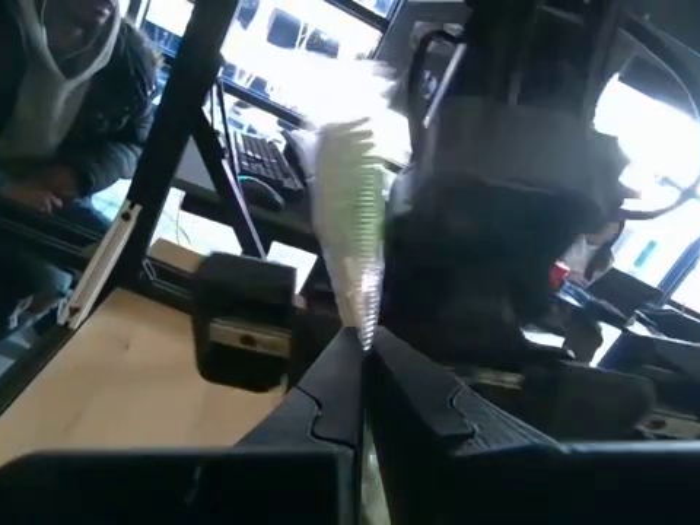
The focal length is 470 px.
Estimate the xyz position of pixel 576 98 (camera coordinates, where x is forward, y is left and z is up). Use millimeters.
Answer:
(178, -83, 60)

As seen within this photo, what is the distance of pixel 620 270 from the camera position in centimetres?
283.5

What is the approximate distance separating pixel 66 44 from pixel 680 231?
13.257 feet

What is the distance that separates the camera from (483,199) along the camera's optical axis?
151mm

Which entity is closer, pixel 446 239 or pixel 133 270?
pixel 446 239

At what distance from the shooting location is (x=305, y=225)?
3.114ft

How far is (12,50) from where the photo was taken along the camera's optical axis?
0.927m

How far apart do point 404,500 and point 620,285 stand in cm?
310.7

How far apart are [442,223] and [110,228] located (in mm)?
464

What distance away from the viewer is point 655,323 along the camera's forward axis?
9.118 feet

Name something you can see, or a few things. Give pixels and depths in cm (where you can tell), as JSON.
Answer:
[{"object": "seated person", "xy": [22, 131], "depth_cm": 100.7}, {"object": "clear wrapper", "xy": [350, 219]}]

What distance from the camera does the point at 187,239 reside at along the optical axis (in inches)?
30.09

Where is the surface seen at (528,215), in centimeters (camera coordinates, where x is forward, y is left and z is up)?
(15.1, -5.5, 1.5)

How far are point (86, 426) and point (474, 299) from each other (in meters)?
0.347

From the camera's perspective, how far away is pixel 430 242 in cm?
16.4

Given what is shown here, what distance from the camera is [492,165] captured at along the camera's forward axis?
0.150m

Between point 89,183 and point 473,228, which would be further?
point 89,183

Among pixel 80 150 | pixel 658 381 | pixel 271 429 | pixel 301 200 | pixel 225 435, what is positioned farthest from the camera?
pixel 80 150
